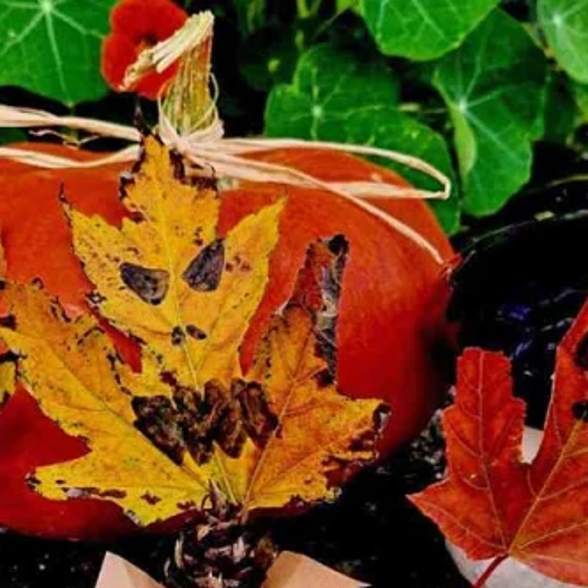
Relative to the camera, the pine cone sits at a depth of 60.5 centimeters.
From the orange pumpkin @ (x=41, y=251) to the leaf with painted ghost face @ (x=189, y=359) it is 12.2 centimeters.
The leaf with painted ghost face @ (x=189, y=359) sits 60.7 centimeters from the camera.
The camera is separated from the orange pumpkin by 70.6 centimeters.
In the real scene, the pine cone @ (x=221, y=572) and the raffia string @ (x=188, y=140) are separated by 18.3 centimeters, point to point.
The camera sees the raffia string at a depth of 70.3 centimeters.
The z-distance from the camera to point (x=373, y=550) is 76.0 centimeters.
